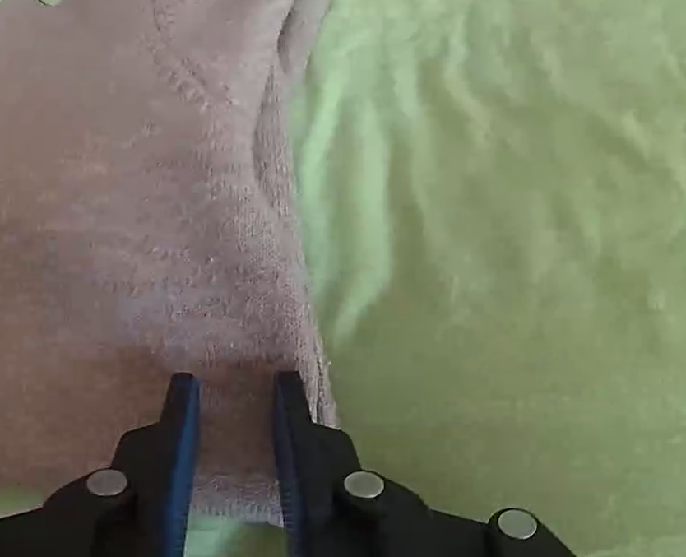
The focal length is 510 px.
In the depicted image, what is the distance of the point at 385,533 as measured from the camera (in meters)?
0.071

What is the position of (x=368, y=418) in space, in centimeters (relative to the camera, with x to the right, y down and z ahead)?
(0.7, 3.5, 12.6)

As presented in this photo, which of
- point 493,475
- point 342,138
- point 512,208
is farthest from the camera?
point 342,138

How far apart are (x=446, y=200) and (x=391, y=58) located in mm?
87

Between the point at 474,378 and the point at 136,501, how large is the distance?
0.272 ft

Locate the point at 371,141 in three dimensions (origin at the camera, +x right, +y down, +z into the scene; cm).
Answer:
(1.2, -5.0, 18.2)

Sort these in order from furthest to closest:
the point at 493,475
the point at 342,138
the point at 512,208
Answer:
the point at 342,138, the point at 512,208, the point at 493,475

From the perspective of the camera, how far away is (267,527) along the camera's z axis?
4.60 inches

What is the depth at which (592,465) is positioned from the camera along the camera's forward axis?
9.7 centimetres

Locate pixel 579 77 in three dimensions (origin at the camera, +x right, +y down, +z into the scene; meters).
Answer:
(0.092, -0.072, 0.165)

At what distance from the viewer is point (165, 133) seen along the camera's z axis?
5.34 inches

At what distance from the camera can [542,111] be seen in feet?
0.532

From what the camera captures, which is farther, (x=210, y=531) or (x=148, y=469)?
(x=210, y=531)

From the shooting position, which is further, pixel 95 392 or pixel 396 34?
pixel 396 34

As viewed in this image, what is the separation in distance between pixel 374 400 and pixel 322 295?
0.039 meters

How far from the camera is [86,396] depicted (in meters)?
0.122

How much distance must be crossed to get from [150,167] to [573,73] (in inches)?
6.09

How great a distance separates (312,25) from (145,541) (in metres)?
0.219

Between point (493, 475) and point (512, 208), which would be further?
point (512, 208)

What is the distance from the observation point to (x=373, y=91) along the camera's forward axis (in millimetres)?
197

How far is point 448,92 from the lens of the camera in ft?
0.606

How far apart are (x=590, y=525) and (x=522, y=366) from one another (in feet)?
0.140

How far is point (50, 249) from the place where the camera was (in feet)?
0.428
